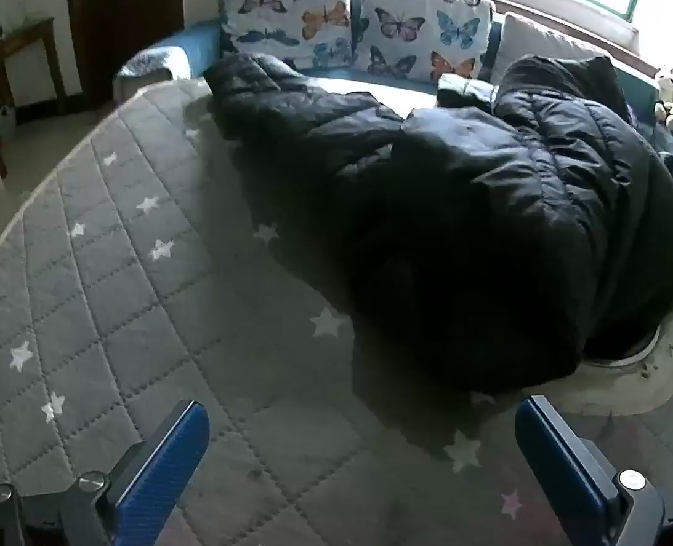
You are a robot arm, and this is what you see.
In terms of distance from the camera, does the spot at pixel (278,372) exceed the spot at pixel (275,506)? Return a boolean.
true
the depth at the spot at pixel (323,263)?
around 26 centimetres
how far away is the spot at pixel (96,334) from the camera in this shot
around 21 centimetres
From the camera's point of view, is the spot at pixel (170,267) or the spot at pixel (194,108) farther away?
the spot at pixel (194,108)
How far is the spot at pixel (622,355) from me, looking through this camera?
around 21 centimetres
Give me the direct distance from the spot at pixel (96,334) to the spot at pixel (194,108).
around 34 centimetres
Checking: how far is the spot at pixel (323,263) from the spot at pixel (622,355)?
around 23 centimetres
